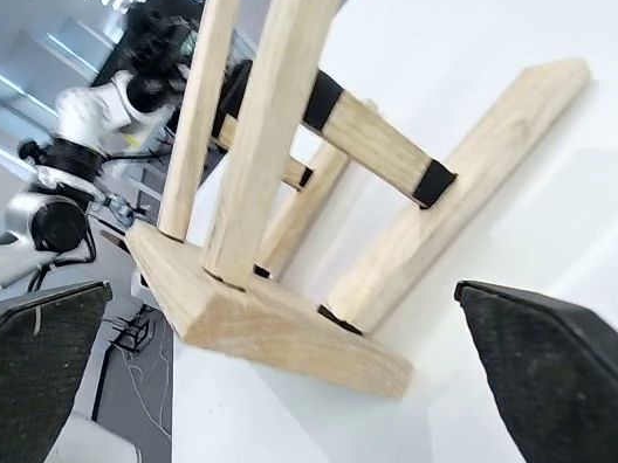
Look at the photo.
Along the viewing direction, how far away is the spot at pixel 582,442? The spot at pixel 582,442 is at a depth of 5.8 centimetres.
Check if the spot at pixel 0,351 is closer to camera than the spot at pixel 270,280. Yes
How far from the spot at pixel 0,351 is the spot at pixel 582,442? A string stretched from the spot at pixel 582,442 to the spot at pixel 0,351 would measure 9.9 centimetres.
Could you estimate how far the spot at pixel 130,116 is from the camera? The camera is separated from the spot at pixel 130,116 by 46.6 centimetres.
